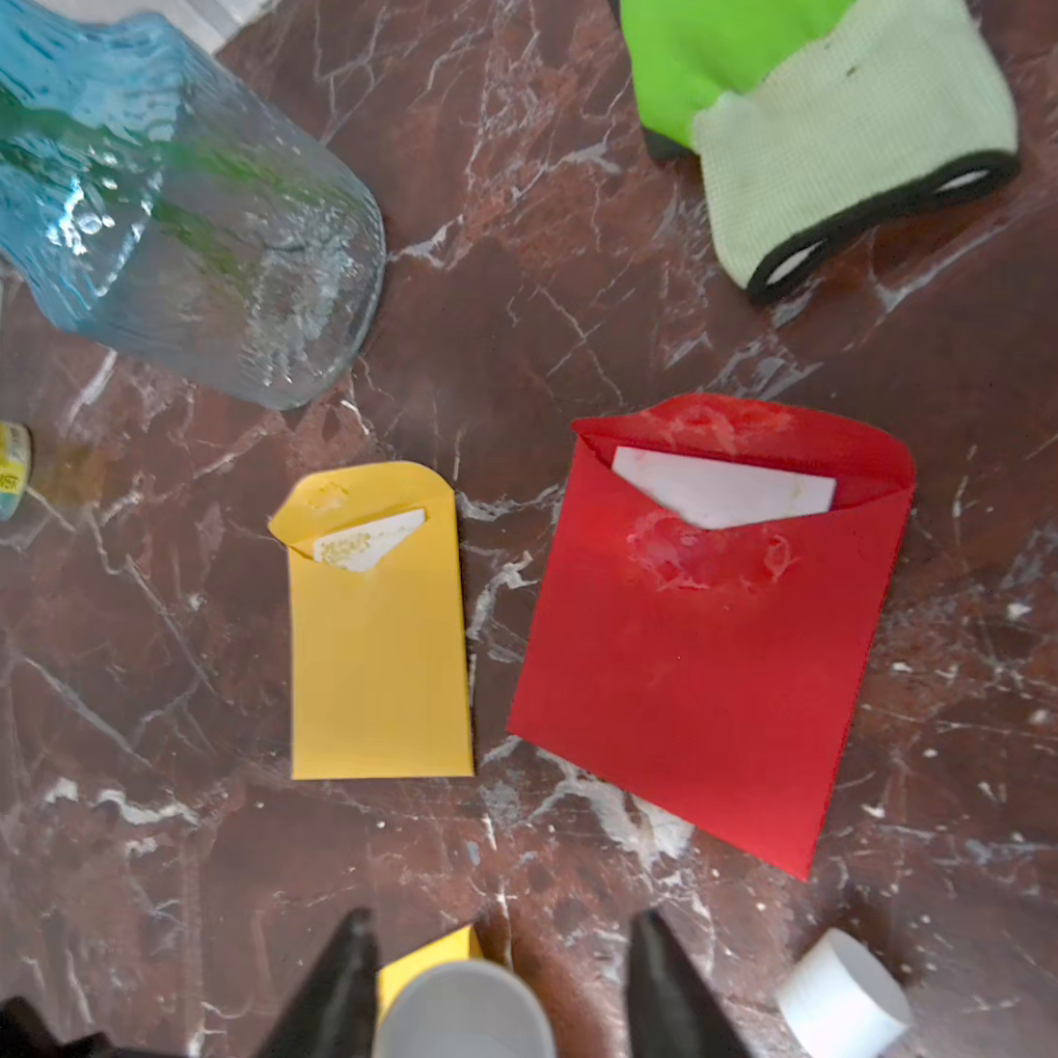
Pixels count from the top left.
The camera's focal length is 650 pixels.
Tearing strips off a print of this image starting at its top, which of the white card at [721, 494] or the small white cap at [843, 1004] is torn away first?
Answer: the white card
If this photo were flipped top-to-bottom, would the yellow envelope at [380, 646] appear to the right or left of the red envelope at [702, 638]?
Answer: left
With view-space z negative in front of the camera, would the yellow envelope at [380, 646] or the small white cap at [843, 1004] have a z of smaller magnitude? Answer the yellow envelope at [380, 646] or the small white cap at [843, 1004].
Answer: the small white cap
Treating the picture as a map oriented with north at the top, which is further south: the red envelope at [702, 638] or the small white cap at [843, 1004]?
Answer: the small white cap
A time-of-flight sensor at the camera times light round trips. Which gives the shorter round trip: the small white cap at [843, 1004] or the yellow envelope at [380, 646]?
Answer: the small white cap
To move the view from the yellow envelope at [380, 646] over to the red envelope at [702, 638], should the camera pan right or left?
Answer: right
